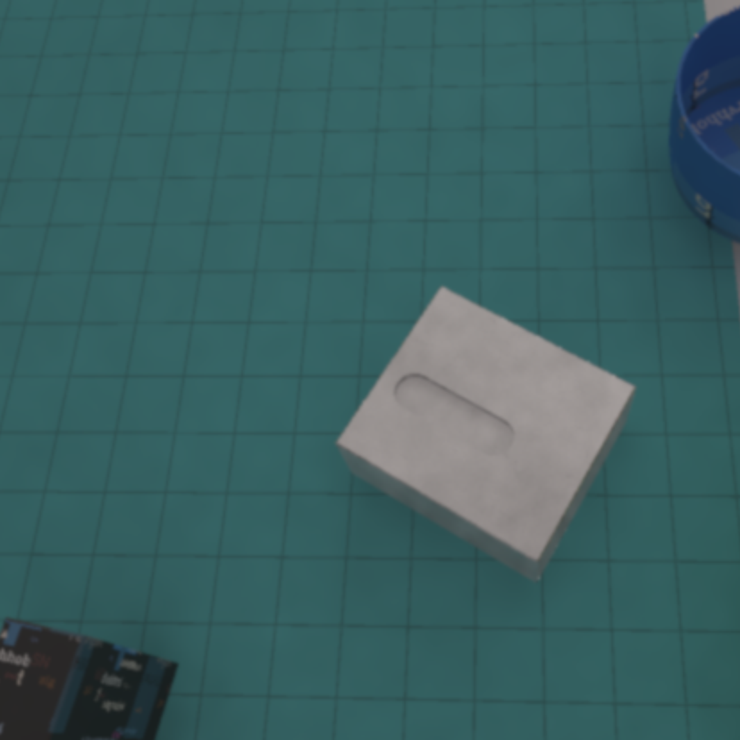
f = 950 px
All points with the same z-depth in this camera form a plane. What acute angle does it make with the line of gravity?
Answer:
66°
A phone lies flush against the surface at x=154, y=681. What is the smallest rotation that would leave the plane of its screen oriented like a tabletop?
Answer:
90°
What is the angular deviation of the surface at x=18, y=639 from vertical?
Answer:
90°
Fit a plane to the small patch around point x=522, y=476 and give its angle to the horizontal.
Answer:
0°
